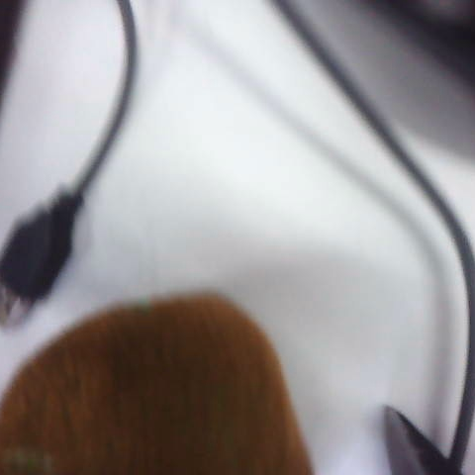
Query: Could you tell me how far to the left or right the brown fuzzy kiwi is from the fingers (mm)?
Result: 8 mm left.
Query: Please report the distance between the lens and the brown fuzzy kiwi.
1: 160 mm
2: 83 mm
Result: 2: 83 mm
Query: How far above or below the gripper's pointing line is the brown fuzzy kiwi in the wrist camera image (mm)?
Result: 15 mm up.
